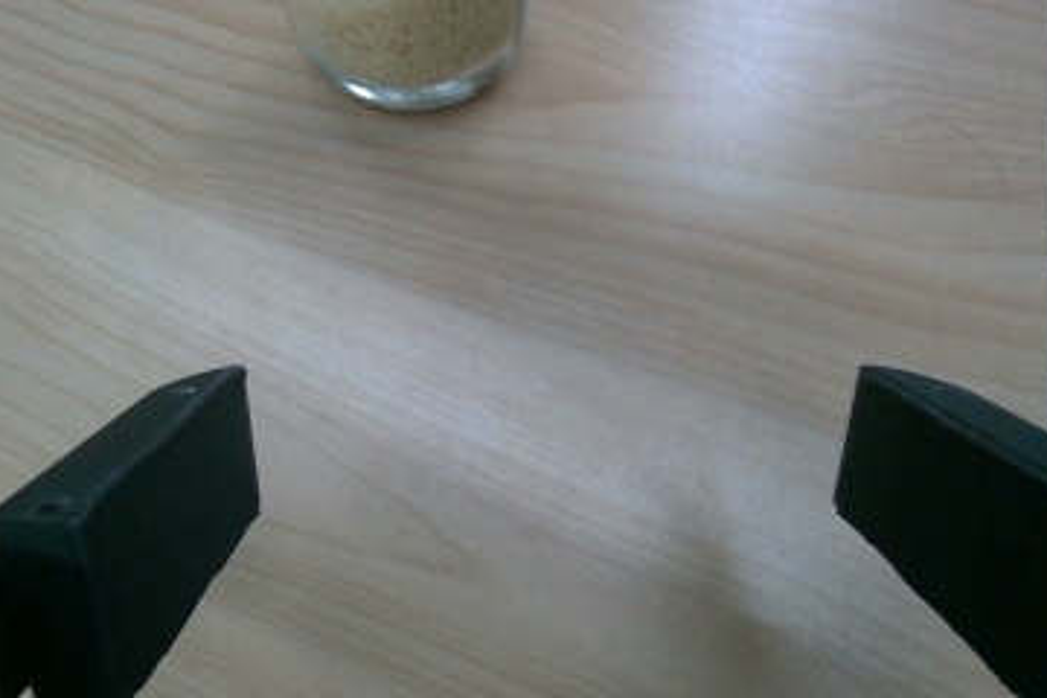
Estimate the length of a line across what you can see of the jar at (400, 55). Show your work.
Actual size ~ 4.9 cm
Opposite edges: (309, 55), (513, 55)
Size in pixels = 513 - 309 = 204 px
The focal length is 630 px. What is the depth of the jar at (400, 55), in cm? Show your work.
Depth = focal length * actual size / size in pixels = 630 * 4.9 / 204 = 15.1 cm
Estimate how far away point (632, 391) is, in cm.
13.2
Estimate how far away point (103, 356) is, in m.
0.131
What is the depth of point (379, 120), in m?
0.161
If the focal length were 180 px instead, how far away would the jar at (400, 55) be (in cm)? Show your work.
Depth = focal length * actual size / size in pixels = 180 * 4.9 / 204 = 4.3 cm
